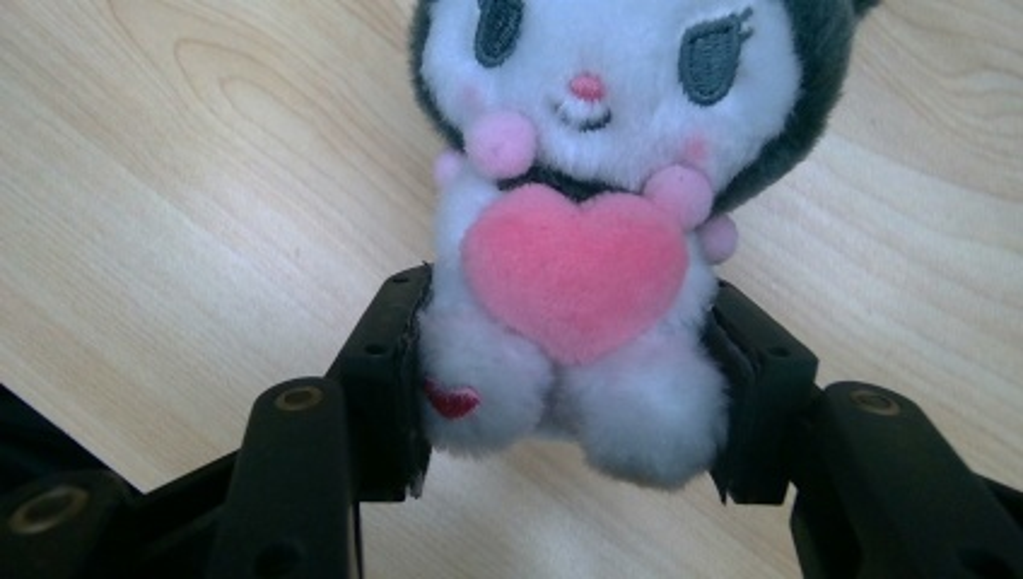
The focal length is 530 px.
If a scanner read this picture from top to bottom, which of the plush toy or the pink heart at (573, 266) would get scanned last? the pink heart
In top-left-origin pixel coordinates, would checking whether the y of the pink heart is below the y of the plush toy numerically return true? no
